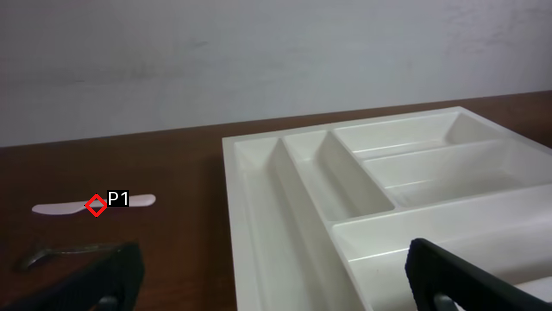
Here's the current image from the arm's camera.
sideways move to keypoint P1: left by 25 centimeters
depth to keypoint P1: 39 centimeters
